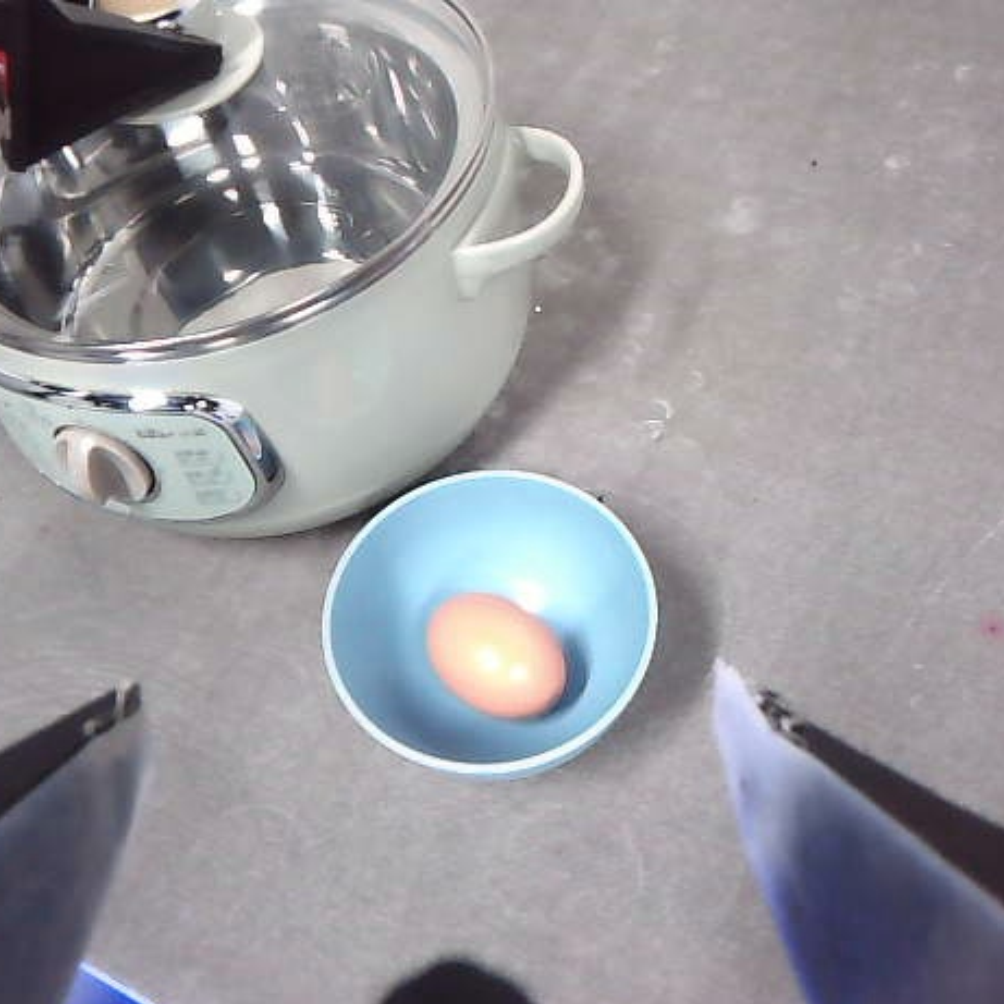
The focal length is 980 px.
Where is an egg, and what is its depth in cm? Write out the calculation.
Position in the image: (493, 656)
Edge pixels: (429, 620), (563, 693)
Apparent size = sqrt((563 - 429)^2 + (693 - 620)^2) = 153 px
Physical size ≈ 5.8 cm
Depth = focal length * physical size / apparent size = 980 * 5.8 / 153 = 37.2 cm
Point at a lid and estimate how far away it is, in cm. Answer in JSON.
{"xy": [360, 153], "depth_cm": 47.7}
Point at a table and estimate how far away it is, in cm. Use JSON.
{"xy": [859, 286], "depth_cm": 47.7}
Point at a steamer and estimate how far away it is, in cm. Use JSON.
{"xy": [360, 417], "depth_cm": 37.5}
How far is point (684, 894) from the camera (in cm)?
8.1
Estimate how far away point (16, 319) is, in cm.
36.8
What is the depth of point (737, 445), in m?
0.44
